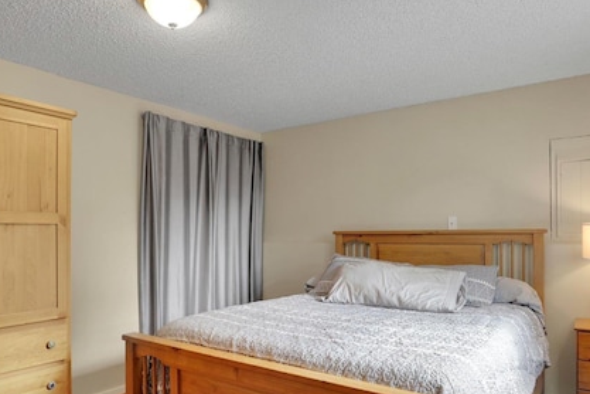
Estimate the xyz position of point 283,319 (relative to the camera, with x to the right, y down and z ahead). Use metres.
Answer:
(-0.06, 0.65, 2.26)

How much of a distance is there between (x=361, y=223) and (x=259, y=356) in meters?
2.27

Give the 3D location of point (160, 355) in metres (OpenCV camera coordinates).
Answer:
(-0.64, 0.74, 1.97)

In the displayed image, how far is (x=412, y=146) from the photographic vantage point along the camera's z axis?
12.1ft

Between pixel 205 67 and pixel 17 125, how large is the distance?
3.79ft

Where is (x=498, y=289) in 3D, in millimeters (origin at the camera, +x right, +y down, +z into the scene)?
(1316, 609, 2848)

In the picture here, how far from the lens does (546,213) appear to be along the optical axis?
10.2ft

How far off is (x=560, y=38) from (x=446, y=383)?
80.7 inches

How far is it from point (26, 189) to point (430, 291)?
233 cm

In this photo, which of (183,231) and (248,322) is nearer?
(248,322)

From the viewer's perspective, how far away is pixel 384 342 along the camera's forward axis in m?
1.80

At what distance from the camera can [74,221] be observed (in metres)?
2.91

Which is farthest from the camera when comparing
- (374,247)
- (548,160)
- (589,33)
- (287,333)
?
(374,247)

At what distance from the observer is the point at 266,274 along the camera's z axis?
4.42 metres

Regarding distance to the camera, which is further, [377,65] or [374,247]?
[374,247]

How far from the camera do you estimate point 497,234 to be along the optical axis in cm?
318

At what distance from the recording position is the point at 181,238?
11.8 feet

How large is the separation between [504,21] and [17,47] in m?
2.61

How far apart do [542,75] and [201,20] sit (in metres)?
2.28

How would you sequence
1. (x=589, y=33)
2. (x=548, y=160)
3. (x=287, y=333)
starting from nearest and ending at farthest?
(x=287, y=333), (x=589, y=33), (x=548, y=160)

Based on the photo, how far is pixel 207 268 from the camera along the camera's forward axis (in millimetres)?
3779

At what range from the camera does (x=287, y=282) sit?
4279 millimetres

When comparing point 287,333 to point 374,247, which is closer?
point 287,333
